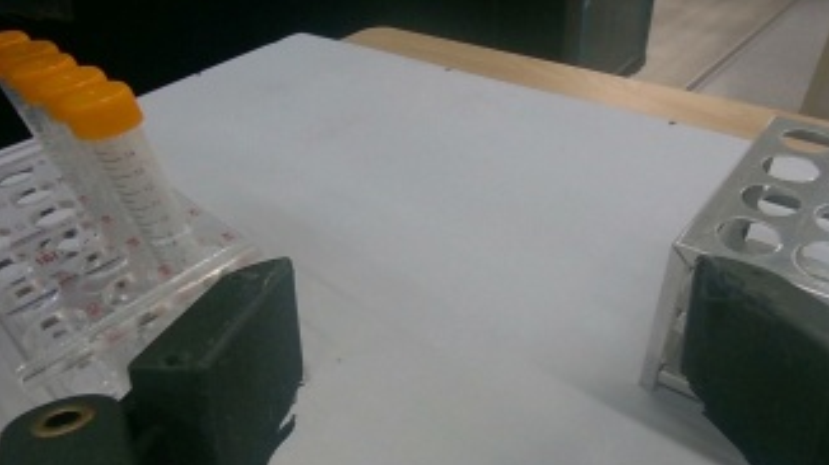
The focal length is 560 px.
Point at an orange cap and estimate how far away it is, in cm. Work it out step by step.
Location: (97, 107)
Endpoints: (91, 88), (107, 136)
Span in pixels = √((107 − 91)² + (136 − 88)²) = 51 px
Physical span ≈ 1.5 cm
Distance from the camera = focal length × physical span ÷ span in pixels = 560 × 1.5 ÷ 51 = 16.5 cm
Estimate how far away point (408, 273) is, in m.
0.284
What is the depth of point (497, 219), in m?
0.312
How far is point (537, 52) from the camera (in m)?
1.451
